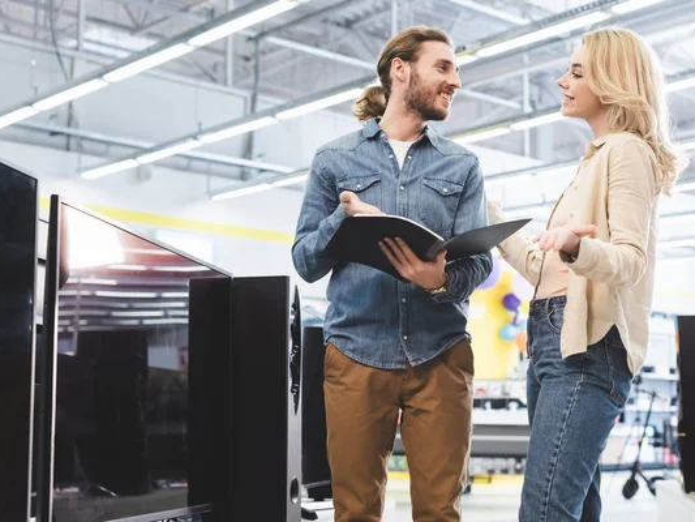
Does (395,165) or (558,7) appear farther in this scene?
(558,7)

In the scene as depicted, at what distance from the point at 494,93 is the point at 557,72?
1.38 metres

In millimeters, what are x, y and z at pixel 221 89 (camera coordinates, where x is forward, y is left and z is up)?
(12144, 1533, 2078)

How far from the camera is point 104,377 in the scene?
1.96 metres

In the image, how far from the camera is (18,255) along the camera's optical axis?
1.52 m

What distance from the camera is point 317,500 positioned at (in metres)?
3.83

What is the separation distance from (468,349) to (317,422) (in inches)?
65.4

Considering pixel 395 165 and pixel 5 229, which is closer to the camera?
pixel 5 229

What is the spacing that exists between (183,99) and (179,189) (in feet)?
3.72

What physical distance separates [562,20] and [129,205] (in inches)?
263

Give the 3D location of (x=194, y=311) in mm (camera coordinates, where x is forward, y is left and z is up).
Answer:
(2510, 382, -126)

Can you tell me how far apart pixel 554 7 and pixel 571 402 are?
34.5 ft

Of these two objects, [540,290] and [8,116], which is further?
[8,116]

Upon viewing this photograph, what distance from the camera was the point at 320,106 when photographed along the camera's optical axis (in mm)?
8538

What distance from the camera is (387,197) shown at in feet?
6.75

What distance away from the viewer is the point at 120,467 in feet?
6.69

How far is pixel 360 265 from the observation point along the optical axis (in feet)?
6.71

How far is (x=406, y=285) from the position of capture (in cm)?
200

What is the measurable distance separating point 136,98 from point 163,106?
354 millimetres

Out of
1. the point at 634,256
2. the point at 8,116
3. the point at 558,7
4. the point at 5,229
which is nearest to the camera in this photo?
the point at 5,229

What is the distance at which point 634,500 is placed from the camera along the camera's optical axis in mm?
8398

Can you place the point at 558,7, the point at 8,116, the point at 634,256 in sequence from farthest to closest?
the point at 558,7 > the point at 8,116 > the point at 634,256

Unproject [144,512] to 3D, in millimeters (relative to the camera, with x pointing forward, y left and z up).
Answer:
(2180, 443, -546)
